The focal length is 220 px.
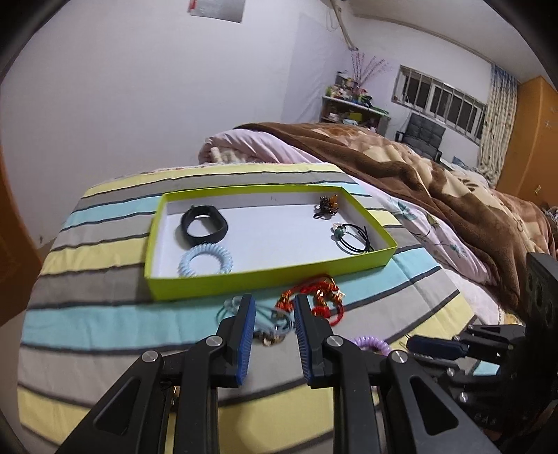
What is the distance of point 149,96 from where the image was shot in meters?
0.80

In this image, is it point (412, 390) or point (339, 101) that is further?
point (339, 101)

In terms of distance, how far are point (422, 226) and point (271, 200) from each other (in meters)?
0.42

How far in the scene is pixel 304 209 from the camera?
0.33 m

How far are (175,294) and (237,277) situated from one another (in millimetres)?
60

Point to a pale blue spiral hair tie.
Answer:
(183, 265)

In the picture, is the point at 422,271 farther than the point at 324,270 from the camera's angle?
Yes

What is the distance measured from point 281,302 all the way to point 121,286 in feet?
0.55

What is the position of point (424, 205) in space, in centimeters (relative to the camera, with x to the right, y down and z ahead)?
(44.6, -11.4, 52.6)

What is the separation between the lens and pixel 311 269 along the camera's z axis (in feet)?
0.67

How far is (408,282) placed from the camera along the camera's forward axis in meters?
0.24

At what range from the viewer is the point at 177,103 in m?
0.96

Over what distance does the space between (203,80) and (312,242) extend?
4.353ft

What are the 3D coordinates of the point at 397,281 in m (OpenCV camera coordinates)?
(0.154, 0.048, 0.240)

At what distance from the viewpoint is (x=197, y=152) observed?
50.41 inches

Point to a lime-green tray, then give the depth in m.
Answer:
[244,283], 0.189 m

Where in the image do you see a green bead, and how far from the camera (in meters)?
(340, 229), 0.280 meters

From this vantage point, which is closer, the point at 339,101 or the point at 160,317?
the point at 160,317

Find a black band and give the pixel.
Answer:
(204, 227)

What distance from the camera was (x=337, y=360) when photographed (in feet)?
0.23

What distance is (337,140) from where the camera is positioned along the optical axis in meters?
0.74

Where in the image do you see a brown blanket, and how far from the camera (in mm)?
[436, 168], 687 mm
